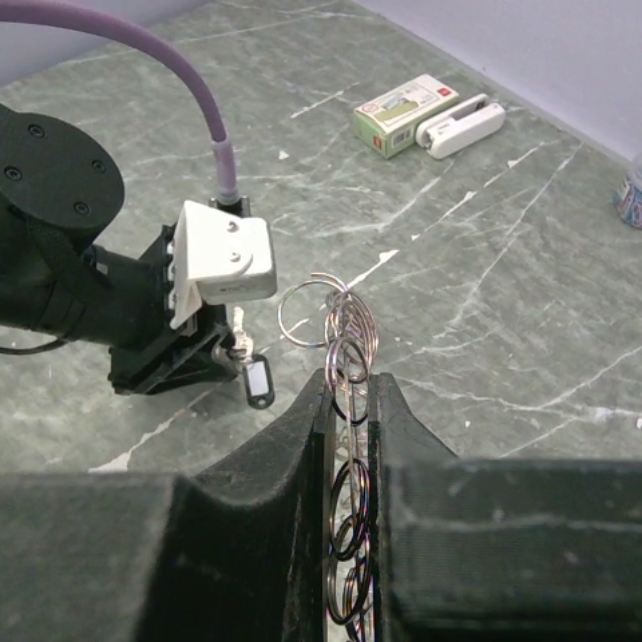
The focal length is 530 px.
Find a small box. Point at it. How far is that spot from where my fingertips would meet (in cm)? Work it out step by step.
Where the fingertips would meet: pixel (368, 376), depth ≈ 14.9 cm
Small box: pixel (388, 119), depth ≈ 55.6 cm
Ahead = object depth − fingertip depth = 55.6 − 14.9 = 40.7 cm
Right of the fingertips ≈ 1.3 cm
Down from the fingertips ≈ -22.6 cm
Total distance = √(ahead² + right² + down²) = √(40.7² + 1.3² + (-22.6)²) = 46.6 cm
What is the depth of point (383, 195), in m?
0.546
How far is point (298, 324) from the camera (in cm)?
46.0
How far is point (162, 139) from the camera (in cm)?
58.4
